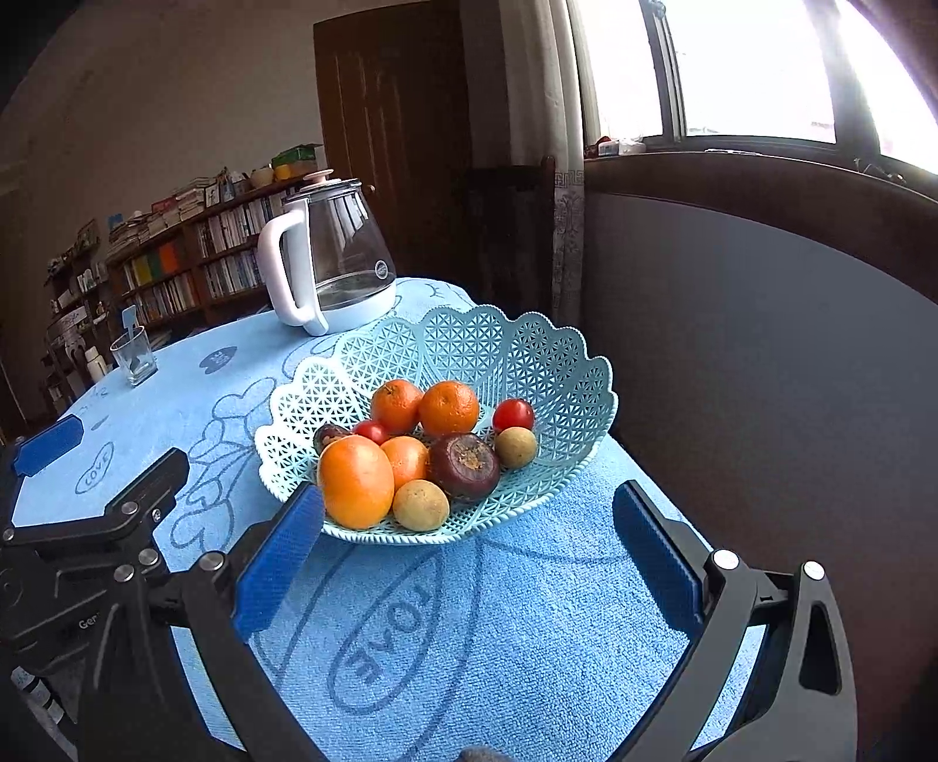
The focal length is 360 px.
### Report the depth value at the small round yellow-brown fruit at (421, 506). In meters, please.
Roughly 0.16 m.

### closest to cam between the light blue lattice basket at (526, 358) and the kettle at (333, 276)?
The light blue lattice basket.

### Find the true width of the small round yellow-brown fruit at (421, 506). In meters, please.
Roughly 0.03 m.

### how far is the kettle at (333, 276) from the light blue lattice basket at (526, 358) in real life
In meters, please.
Roughly 0.27 m.

